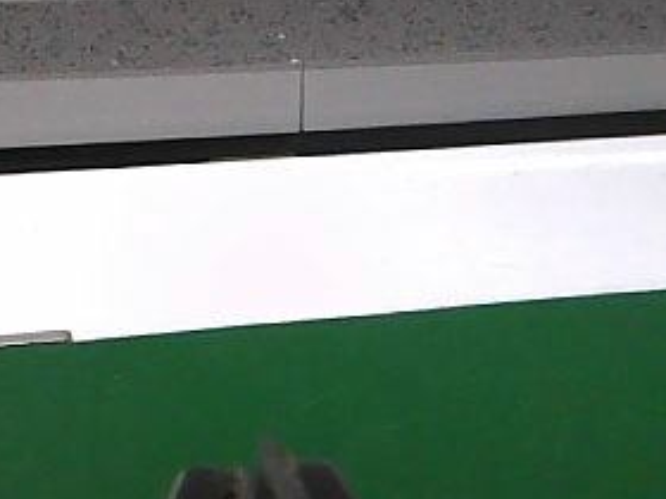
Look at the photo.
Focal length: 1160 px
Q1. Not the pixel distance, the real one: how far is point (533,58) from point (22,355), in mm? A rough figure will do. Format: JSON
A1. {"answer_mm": 307}

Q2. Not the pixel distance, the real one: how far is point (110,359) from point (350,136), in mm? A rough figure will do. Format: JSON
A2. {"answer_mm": 249}

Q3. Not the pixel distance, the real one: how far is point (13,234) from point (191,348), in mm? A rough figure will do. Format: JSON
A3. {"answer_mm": 183}

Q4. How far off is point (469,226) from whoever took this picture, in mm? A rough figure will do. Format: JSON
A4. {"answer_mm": 553}

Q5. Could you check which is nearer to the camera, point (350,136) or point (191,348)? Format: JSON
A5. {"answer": "point (191,348)"}

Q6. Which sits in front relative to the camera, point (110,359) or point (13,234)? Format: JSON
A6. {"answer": "point (110,359)"}

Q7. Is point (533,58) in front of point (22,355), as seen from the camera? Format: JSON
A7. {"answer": false}

